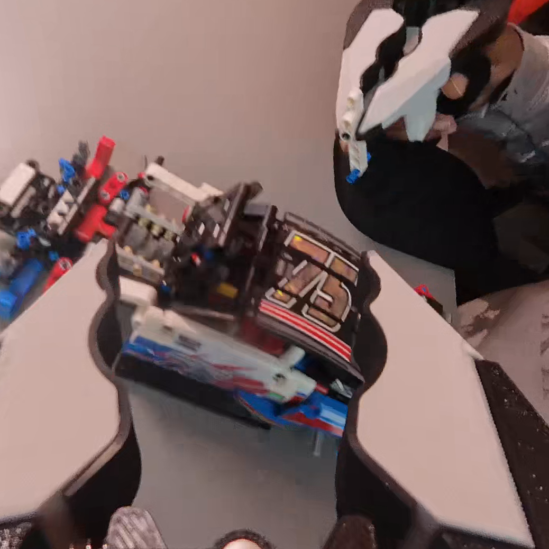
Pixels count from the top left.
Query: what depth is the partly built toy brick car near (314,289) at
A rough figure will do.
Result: 22 cm
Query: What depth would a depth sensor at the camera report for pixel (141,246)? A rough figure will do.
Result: 22 cm
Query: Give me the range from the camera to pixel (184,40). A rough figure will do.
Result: 35 cm
